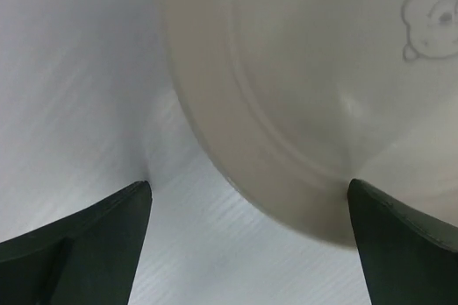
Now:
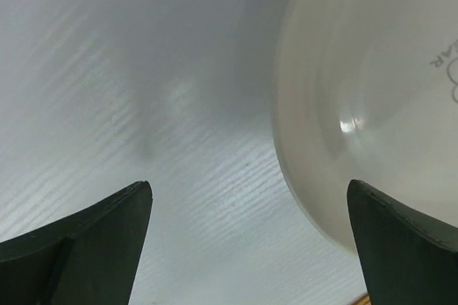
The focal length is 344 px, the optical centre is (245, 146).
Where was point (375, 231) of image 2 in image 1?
on the gripper
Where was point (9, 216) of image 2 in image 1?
out of view
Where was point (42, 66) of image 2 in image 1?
out of view
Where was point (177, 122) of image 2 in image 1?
hidden
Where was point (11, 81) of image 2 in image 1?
out of view
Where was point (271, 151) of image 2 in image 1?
hidden
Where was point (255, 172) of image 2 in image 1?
hidden
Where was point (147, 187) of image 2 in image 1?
on the gripper
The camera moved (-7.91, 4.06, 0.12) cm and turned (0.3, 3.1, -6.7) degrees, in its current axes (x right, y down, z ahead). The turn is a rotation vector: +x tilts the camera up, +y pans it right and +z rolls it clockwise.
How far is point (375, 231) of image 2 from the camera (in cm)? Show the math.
In image 1: it moves with the camera, so can't triangulate
Estimated depth ≈ 11.6 cm
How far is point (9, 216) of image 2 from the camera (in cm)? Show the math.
In image 1: out of view, so can't triangulate
Estimated depth ≈ 17.2 cm
